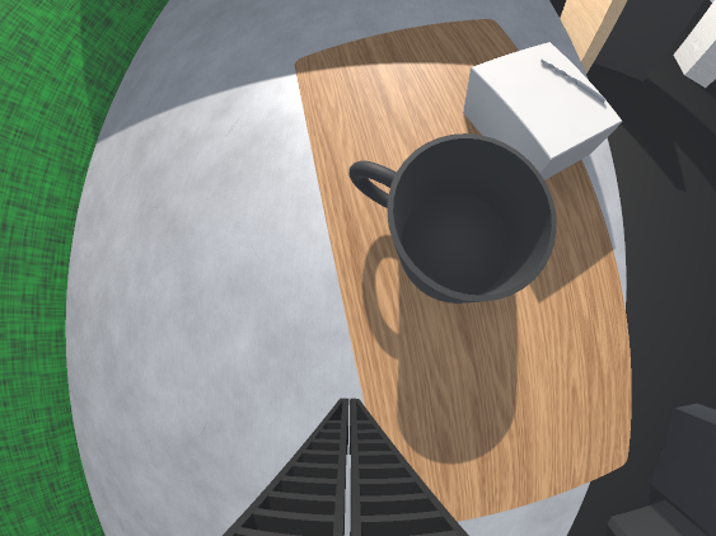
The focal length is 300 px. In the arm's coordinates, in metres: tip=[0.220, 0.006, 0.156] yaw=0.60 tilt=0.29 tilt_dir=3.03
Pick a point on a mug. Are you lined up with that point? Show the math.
Mug: at (466, 217)
Spot straight below the gripper: (370, 380)
Error right in the image ≈ 0.071 m
Error up in the image ≈ 0.122 m
Image right, in the arm's axes = (cos(yaw), sin(yaw)) = (cos(0.60), sin(0.60)) = (0.825, 0.565)
Image up, in the arm's axes = (-sin(yaw), cos(yaw)) = (-0.565, 0.825)
Move = error right × image right + error up × image up = 0.071 × (0.825, 0.565) + 0.122 × (-0.565, 0.825) = (-0.010, 0.141) m
Target = tip + move = (0.220, 0.006) + (-0.010, 0.141) = (0.210, 0.147) m
Distance to move = √((-0.010)² + 0.141²) = 0.141 m
Lined up (within 0.02 m)? 0.141 ≥ 0.02, so no
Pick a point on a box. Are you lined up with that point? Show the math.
Box: at (538, 108)
Spot straight below the gripper: (370, 380)
Error right in the image ≈ 0.123 m
Error up in the image ≈ 0.186 m
Image right, in the arm's axes = (cos(yaw), sin(yaw)) = (cos(0.60), sin(0.60)) = (0.825, 0.565)
Image up, in the arm's axes = (-sin(yaw), cos(yaw)) = (-0.565, 0.825)
Move = error right × image right + error up × image up = 0.123 × (0.825, 0.565) + 0.186 × (-0.565, 0.825) = (-0.004, 0.223) m
Target = tip + move = (0.220, 0.006) + (-0.004, 0.223) = (0.216, 0.229) m
Distance to move = √((-0.004)² + 0.223²) = 0.223 m
Lined up (within 0.02 m)? 0.223 ≥ 0.02, so no
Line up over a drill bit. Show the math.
Drill bit: at (575, 80)
Spot straight below the gripper: (370, 380)
Error right in the image ≈ 0.164 m
Error up in the image ≈ 0.216 m
Image right, in the arm's axes = (cos(yaw), sin(yaw)) = (cos(0.60), sin(0.60)) = (0.825, 0.565)
Image up, in the arm's axes = (-sin(yaw), cos(yaw)) = (-0.565, 0.825)
Move = error right × image right + error up × image up = 0.164 × (0.825, 0.565) + 0.216 × (-0.565, 0.825) = (0.013, 0.271) m
Target = tip + move = (0.220, 0.006) + (0.013, 0.271) = (0.233, 0.277) m
Distance to move = √(0.013² + 0.271²) = 0.271 m
Lined up before moving (within 0.02 m)? 0.271 ≥ 0.02, so no
